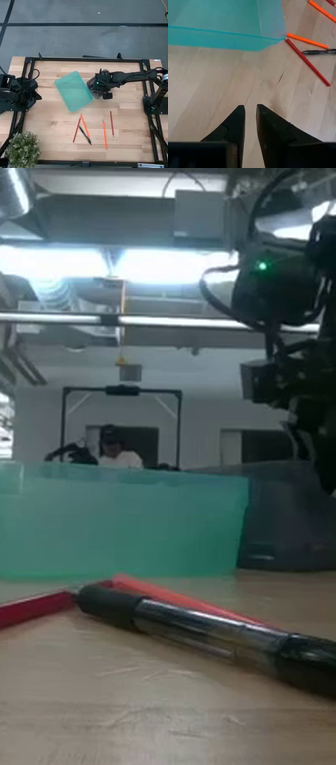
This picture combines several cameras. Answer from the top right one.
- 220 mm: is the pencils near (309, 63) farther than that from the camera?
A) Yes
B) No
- A
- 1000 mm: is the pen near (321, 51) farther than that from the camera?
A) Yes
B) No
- B
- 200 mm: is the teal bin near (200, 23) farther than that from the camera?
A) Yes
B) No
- A
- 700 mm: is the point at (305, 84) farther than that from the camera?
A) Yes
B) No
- B
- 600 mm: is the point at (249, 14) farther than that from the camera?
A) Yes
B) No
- B
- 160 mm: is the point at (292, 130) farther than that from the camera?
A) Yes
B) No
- B
